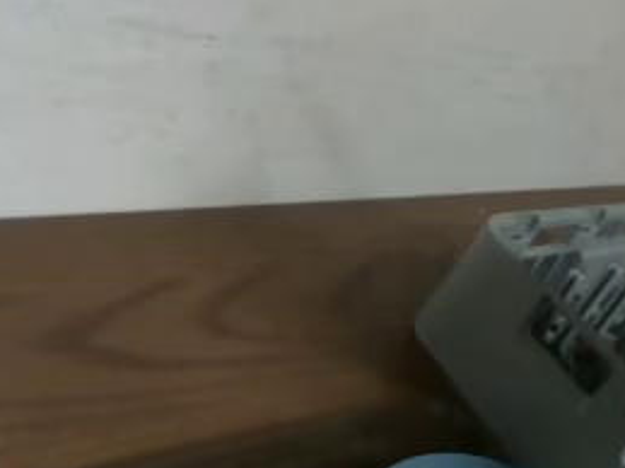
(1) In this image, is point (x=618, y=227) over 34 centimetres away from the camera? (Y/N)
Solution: Y
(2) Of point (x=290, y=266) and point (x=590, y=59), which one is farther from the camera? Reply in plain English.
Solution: Point (x=590, y=59) lies farther out.
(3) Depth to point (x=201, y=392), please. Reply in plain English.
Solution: About 45.7 centimetres from the camera.
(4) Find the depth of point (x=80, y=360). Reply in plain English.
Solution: 44.1 centimetres, roughly.
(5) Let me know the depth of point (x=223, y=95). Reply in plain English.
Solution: It's about 54.0 centimetres away.
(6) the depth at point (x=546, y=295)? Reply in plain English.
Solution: Roughly 49.6 centimetres.
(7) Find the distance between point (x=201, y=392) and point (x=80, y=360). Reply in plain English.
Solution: It's about 6.9 centimetres.
